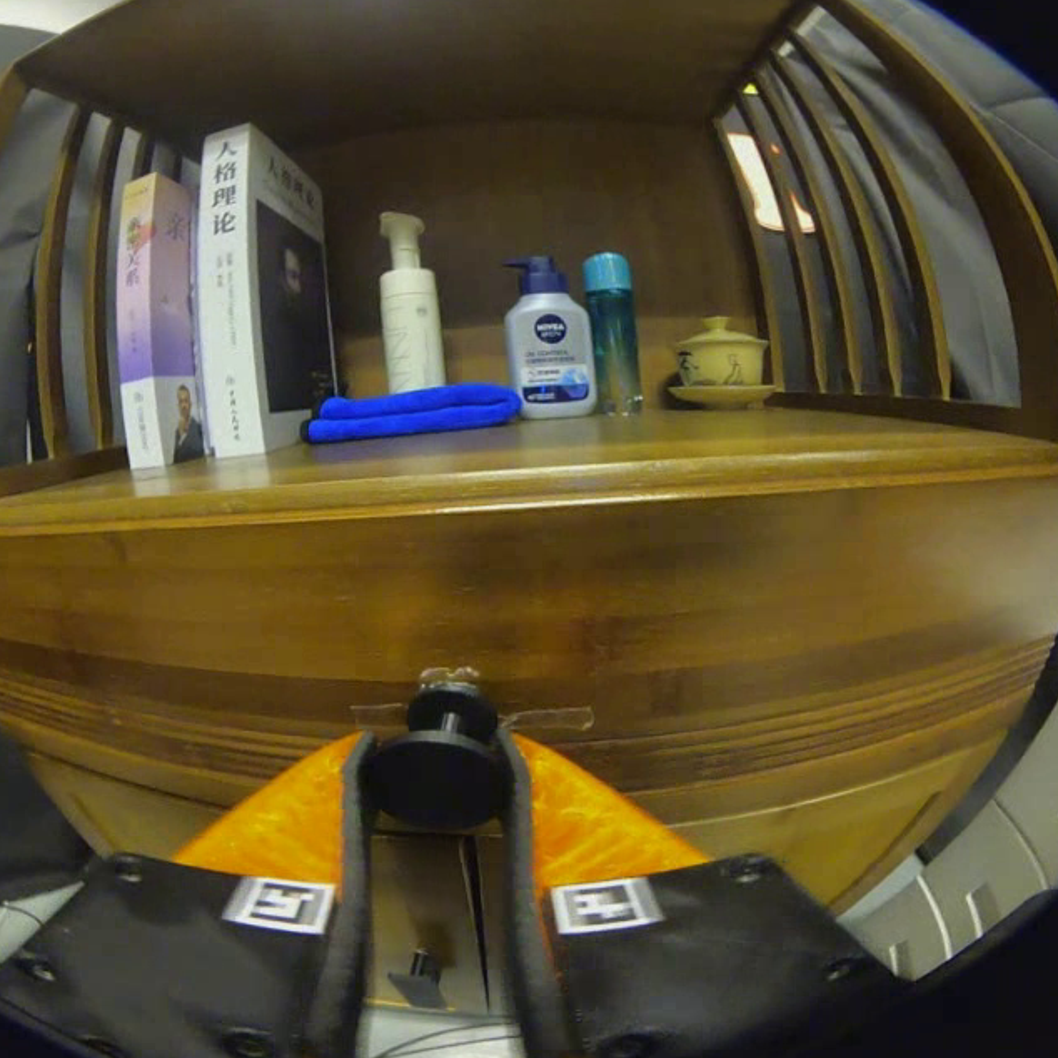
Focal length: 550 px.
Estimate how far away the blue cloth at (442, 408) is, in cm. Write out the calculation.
True size ≈ 13.6 cm
Opposite edges: (304, 423), (522, 400)
Size in the image = √((522 − 304)² + (423 − 400)²) = 219 px
Depth = focal length × true size ÷ size in the image = 550 × 13.6 ÷ 219 = 34.2 cm
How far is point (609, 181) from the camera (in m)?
0.40
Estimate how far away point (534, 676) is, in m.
0.16
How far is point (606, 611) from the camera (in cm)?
14.9
